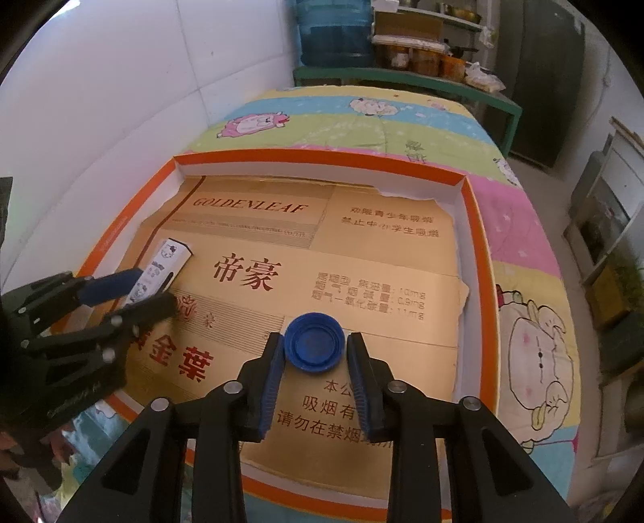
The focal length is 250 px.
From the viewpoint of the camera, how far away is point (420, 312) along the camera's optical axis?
0.446ft

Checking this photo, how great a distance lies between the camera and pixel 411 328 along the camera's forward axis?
13.2cm

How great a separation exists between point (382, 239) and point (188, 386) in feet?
0.521

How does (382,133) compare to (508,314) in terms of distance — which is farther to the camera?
(382,133)

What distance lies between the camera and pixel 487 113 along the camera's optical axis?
135.1 centimetres

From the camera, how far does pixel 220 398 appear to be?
66 millimetres

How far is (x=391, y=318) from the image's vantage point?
0.135m

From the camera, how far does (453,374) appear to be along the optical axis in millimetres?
115

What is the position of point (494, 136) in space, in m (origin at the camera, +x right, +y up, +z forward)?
(1.372, 1.072, 1.333)

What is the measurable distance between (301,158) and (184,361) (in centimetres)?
18.4

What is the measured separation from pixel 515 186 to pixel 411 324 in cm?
24.5

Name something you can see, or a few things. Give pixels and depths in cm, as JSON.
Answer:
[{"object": "tray", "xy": [322, 156], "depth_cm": 19.6}, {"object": "cardboard", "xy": [382, 241], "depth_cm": 16.8}, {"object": "round blue cap", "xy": [313, 342], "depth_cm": 12.3}, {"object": "cartoon-print quilt", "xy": [382, 120], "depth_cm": 31.3}, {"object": "box", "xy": [160, 265], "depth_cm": 15.6}]

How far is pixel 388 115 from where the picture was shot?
328 millimetres

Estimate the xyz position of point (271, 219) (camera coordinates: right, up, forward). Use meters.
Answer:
(-0.036, 0.043, 0.188)

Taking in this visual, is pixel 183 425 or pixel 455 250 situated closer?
pixel 183 425

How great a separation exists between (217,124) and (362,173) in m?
0.344

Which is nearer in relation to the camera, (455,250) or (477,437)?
(477,437)

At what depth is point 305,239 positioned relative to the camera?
172 mm
